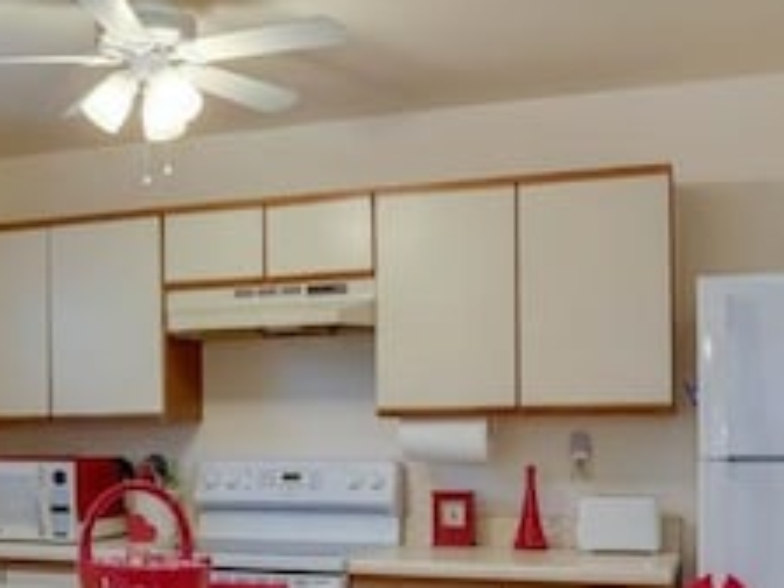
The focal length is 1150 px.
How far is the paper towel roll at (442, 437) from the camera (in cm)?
357.4
